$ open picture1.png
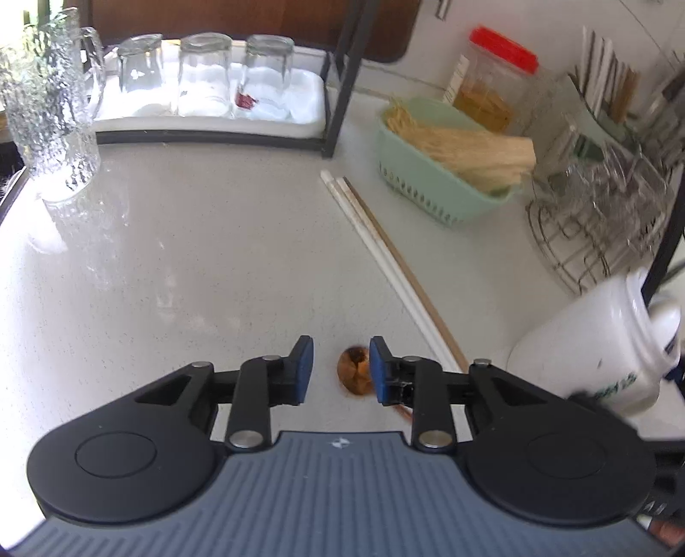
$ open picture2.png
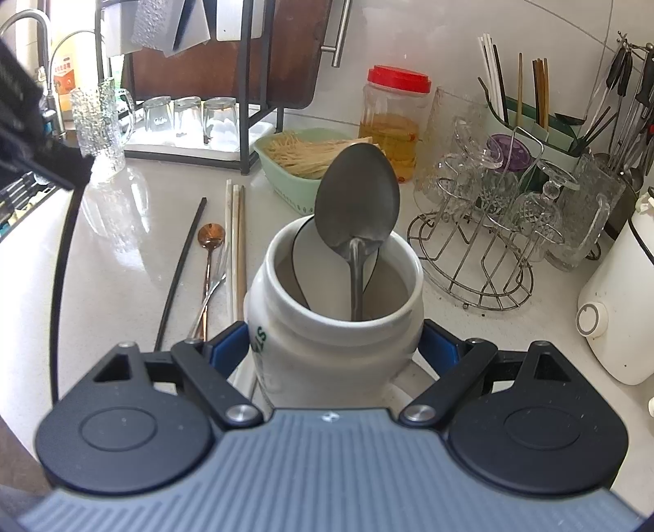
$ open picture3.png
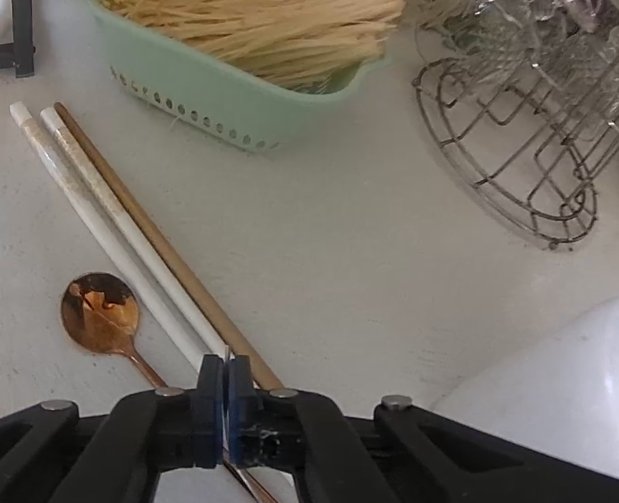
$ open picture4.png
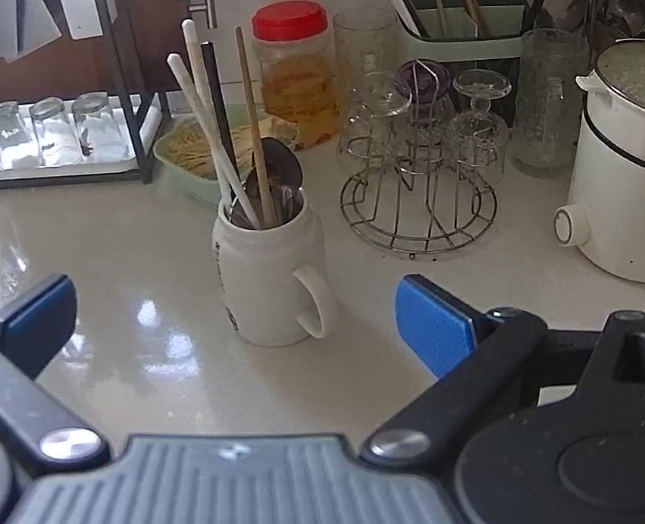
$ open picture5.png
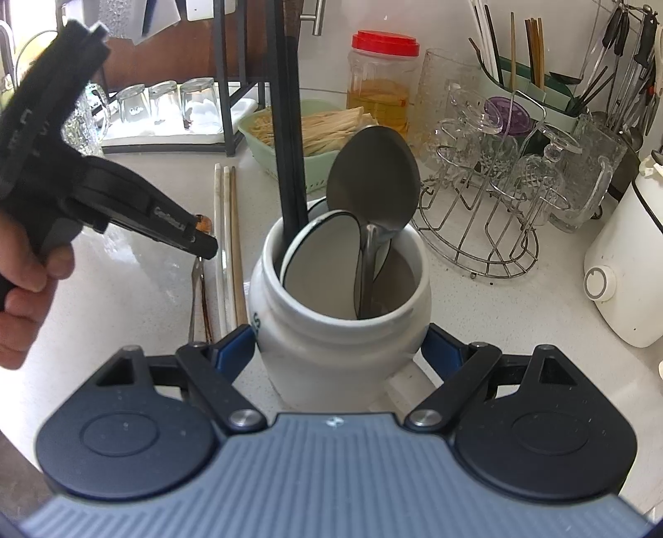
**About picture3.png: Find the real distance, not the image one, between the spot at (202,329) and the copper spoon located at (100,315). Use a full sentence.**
The straight-line distance between the spot at (202,329) and the copper spoon located at (100,315) is 40 millimetres.

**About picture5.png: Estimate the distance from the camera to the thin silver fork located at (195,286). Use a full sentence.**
The estimated depth of the thin silver fork located at (195,286) from the camera is 250 millimetres.

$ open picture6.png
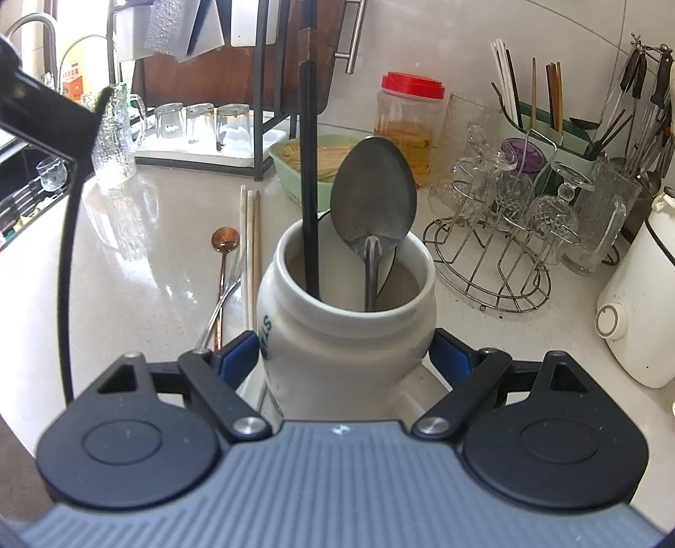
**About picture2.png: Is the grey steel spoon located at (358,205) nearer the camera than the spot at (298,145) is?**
Yep.

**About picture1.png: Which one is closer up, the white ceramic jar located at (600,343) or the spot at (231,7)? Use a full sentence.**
Between the white ceramic jar located at (600,343) and the spot at (231,7), the one that comes first in depth is the white ceramic jar located at (600,343).

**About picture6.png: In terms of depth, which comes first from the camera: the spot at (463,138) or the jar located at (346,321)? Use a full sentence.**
Comparing how far the spot at (463,138) and the jar located at (346,321) are from the camera, the nearer is the jar located at (346,321).

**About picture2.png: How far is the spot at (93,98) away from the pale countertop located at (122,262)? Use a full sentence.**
Measured in 3D, the distance from the spot at (93,98) to the pale countertop located at (122,262) is 284 millimetres.

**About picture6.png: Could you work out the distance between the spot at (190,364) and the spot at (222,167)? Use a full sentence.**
The vector from the spot at (190,364) to the spot at (222,167) has a length of 414 millimetres.

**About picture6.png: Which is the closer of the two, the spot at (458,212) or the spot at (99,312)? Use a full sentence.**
In the depth comparison of the spot at (458,212) and the spot at (99,312), the closer one is the spot at (99,312).

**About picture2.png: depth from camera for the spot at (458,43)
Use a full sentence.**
The distance from the camera to the spot at (458,43) is 361 millimetres.

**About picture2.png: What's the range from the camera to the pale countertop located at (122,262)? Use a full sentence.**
Along the camera's viewing axis, the pale countertop located at (122,262) is 267 millimetres out.

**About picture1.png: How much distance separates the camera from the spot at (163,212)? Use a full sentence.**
The camera is separated from the spot at (163,212) by 220 millimetres.

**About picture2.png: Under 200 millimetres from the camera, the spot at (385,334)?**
Yep.

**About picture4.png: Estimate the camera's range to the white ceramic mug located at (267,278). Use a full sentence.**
The depth of the white ceramic mug located at (267,278) is 421 millimetres.

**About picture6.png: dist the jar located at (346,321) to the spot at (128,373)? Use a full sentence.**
Taking depth into account, the jar located at (346,321) and the spot at (128,373) are 68 millimetres apart.

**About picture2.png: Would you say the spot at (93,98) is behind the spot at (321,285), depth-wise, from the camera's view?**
Yep.

